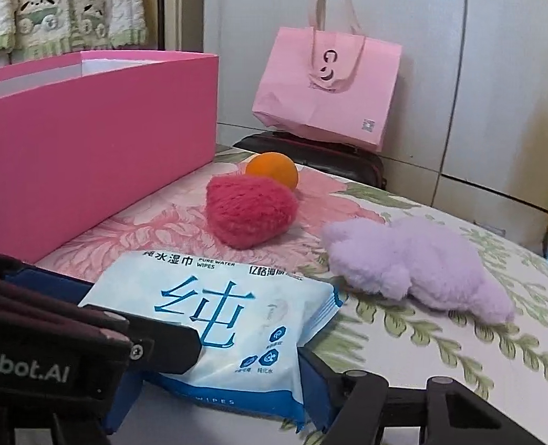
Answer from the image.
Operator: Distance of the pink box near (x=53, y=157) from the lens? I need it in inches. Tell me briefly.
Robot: Depth: 8.2 in.
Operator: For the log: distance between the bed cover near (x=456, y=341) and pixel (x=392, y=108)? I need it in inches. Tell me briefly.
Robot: About 33.2 in apart.
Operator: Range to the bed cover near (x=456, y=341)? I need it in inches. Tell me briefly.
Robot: Roughly 7.8 in from the viewpoint.
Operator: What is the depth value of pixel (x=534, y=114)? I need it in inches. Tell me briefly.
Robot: Estimated at 31.0 in.
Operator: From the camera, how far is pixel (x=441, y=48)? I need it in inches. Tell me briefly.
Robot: Around 32.5 in.
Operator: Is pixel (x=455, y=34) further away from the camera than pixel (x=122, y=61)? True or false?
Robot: true
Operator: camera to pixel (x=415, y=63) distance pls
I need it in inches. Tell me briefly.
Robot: Approximately 34.1 in.
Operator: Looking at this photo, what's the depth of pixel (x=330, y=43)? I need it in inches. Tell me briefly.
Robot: Looks like 33.8 in.
